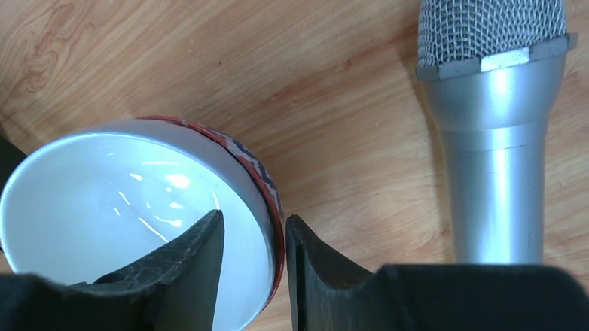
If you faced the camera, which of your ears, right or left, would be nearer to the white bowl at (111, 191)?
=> Right
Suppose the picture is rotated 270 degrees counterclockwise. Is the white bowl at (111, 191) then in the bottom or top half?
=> Top
